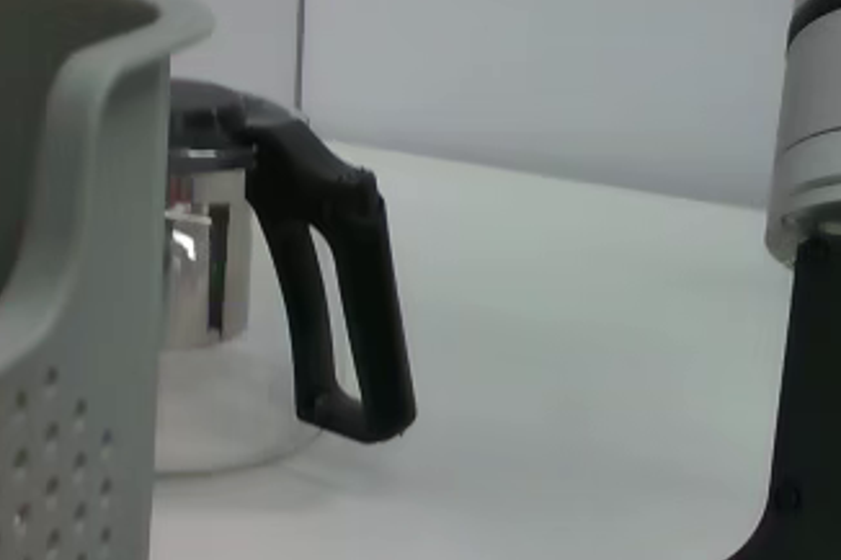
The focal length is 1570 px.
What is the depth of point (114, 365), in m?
0.280
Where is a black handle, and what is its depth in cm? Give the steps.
Position in the image: (303, 189)
Opposite edges: (296, 116), (372, 443)
Span in pixels = sqrt((372 - 296)**2 + (443 - 116)**2) = 336 px
True span ~ 10.9 cm
Depth = focal length * true span / span in pixels = 1570 * 10.9 / 336 = 50.9 cm
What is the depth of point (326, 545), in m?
0.490
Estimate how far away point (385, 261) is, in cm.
49.9
